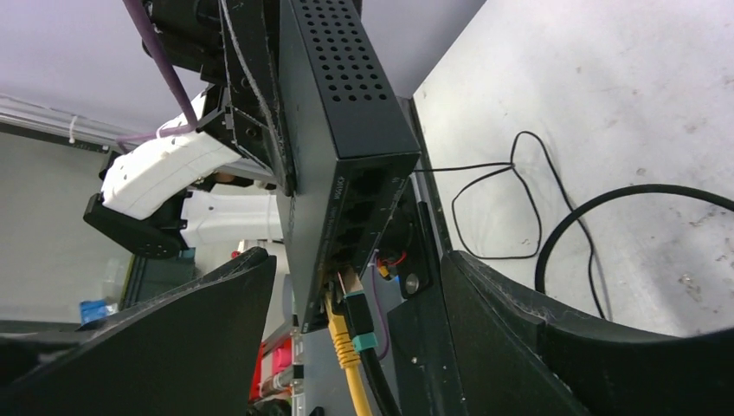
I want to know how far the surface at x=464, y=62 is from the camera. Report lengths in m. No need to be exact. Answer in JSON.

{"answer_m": 0.57}

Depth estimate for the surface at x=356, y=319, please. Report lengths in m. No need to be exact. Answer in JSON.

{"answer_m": 0.14}

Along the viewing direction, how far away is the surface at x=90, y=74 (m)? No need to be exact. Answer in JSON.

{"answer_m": 0.61}

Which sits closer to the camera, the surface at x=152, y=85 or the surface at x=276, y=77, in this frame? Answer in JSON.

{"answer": "surface at x=276, y=77"}

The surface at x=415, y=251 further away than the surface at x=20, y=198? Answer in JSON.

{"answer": false}

